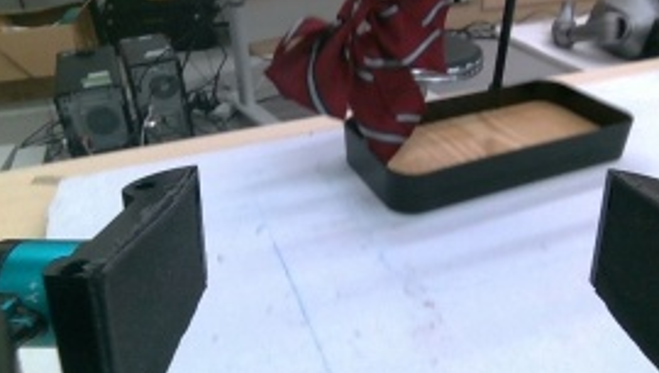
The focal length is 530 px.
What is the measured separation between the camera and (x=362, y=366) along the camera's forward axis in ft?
0.784

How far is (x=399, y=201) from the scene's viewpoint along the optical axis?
0.332 meters

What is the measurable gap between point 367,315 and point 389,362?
0.098 feet

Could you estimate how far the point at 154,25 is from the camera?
2.635 meters

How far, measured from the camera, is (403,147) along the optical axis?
0.391 m

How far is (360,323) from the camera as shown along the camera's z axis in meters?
0.261

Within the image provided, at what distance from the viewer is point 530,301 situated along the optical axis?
0.876ft

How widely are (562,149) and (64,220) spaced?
334mm

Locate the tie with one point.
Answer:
[367,37]

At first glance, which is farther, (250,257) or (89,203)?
(89,203)

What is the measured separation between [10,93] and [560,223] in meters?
2.464

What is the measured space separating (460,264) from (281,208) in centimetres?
12.1

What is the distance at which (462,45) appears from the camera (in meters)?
1.337

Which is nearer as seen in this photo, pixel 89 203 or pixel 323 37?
pixel 323 37

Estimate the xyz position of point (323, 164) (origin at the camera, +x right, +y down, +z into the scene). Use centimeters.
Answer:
(-0.4, -1.6, 39.4)

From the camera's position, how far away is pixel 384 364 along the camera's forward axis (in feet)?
0.784

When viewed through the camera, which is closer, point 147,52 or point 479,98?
point 479,98

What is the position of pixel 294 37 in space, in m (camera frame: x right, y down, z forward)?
(-0.021, -0.091, 0.322)
